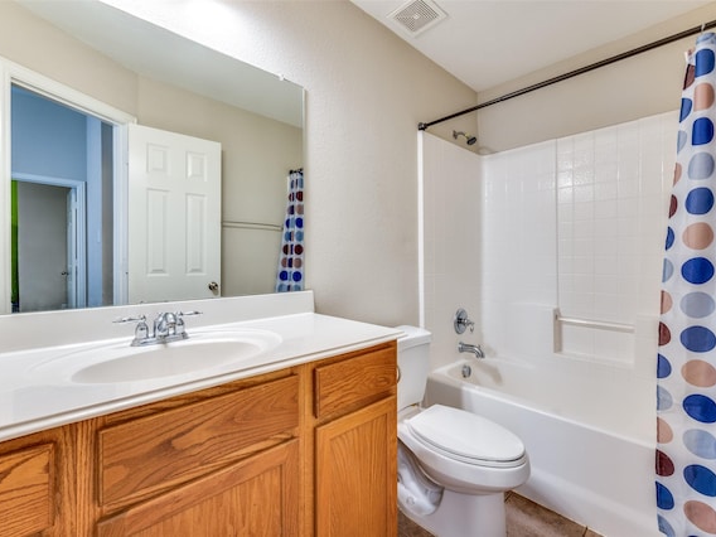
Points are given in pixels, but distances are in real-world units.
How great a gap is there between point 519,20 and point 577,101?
2.15ft

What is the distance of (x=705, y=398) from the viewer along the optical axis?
46.4 inches

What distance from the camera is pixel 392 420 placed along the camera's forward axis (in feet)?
3.45

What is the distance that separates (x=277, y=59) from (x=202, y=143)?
483mm

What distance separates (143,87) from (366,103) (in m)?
0.96

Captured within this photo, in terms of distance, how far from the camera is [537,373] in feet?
7.03

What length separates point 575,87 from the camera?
2105 millimetres

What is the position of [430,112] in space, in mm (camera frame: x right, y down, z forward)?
(427, -919, 2050)

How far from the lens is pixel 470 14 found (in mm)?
1703

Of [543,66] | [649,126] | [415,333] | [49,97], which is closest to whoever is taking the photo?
[49,97]

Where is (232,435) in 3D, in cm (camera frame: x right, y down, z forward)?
(-25, 34, 70)

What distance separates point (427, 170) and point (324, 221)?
81 cm

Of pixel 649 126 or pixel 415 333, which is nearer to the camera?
pixel 415 333

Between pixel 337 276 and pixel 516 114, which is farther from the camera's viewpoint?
pixel 516 114

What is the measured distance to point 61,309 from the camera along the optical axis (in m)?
0.91

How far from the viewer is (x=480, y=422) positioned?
54.4 inches

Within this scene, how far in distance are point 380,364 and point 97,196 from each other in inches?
37.0

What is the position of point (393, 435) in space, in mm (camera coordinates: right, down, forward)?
(109, 507, 1053)

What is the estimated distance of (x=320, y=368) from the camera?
0.85 metres

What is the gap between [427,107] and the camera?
2032 mm

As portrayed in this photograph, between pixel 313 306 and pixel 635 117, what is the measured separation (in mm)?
2010

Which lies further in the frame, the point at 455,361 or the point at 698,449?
the point at 455,361

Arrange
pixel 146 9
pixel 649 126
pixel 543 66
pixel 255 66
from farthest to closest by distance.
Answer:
pixel 543 66 → pixel 649 126 → pixel 255 66 → pixel 146 9
